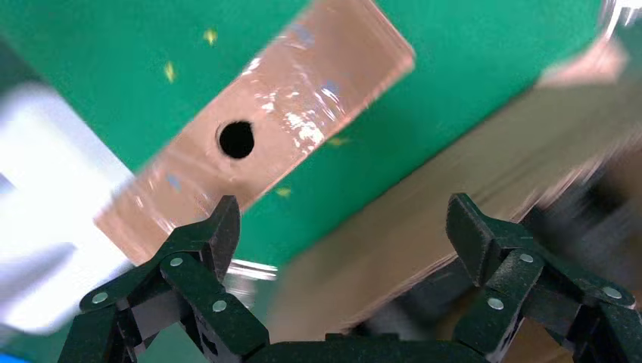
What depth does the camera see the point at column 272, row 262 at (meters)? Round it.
0.44 meters.
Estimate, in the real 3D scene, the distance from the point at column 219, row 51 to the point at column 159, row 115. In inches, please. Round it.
4 inches.
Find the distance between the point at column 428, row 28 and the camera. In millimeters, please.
346 millimeters.
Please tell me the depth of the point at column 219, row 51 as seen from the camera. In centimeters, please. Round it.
35 centimeters.
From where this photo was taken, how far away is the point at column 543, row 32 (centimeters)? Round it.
34 centimeters.
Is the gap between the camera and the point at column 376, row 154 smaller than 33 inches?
Yes.
